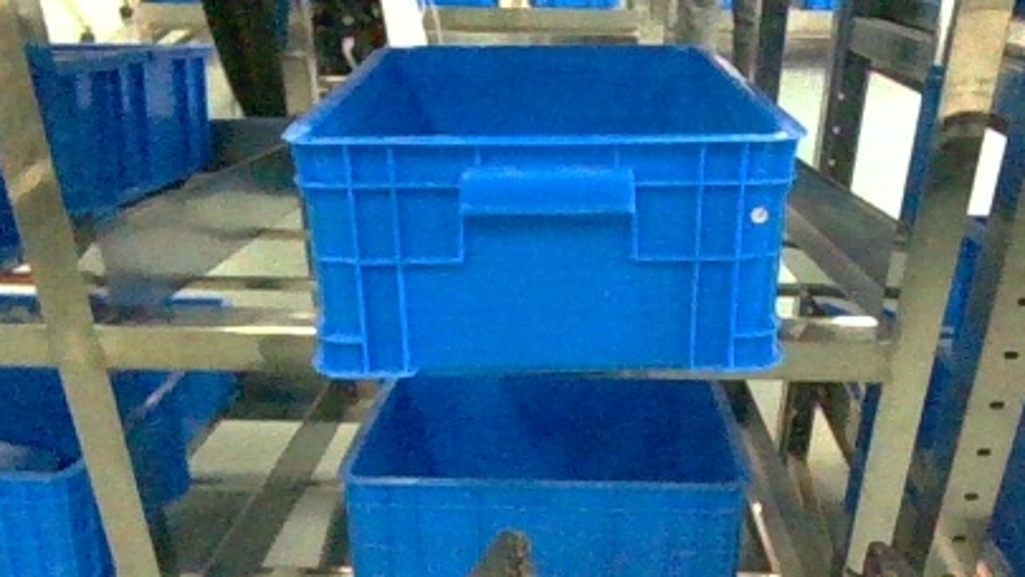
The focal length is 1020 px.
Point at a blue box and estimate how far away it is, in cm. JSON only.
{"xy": [633, 532], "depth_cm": 106.4}
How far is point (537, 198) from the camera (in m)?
0.619
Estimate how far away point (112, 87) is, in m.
1.150
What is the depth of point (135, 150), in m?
1.233
